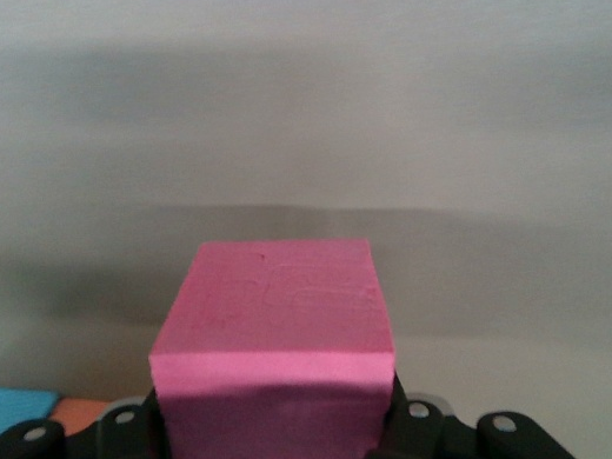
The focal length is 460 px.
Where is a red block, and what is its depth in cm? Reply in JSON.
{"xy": [272, 356], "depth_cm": 11.0}
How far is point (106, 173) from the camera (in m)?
0.217
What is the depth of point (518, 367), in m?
0.244
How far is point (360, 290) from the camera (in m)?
0.134
